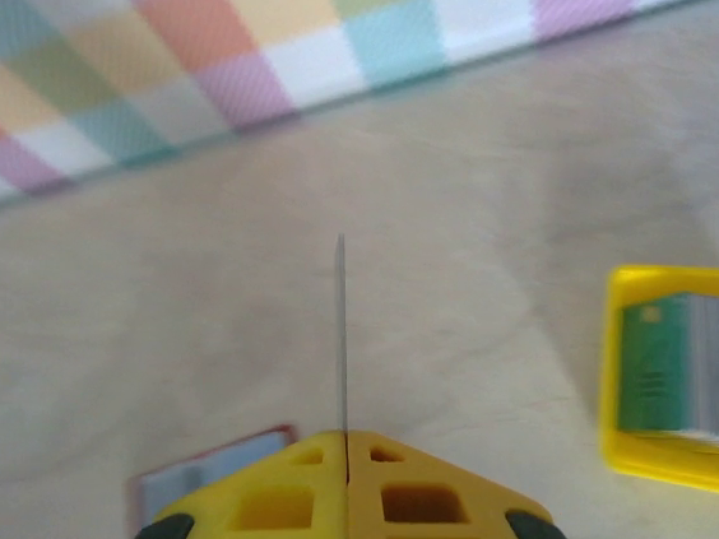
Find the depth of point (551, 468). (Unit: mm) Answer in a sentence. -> Along the camera's viewing axis, point (551, 468) is 338 mm out.
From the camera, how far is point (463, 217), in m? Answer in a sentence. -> From where the picture was taken, point (463, 217) is about 0.441 m away.
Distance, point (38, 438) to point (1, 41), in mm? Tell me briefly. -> Straight-line distance, point (38, 438) to point (1, 41): 404 mm.
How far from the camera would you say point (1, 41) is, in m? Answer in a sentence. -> In camera coordinates, point (1, 41) has a depth of 0.489 m.
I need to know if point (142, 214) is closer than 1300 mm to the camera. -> Yes
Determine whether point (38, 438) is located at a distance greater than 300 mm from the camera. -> Yes
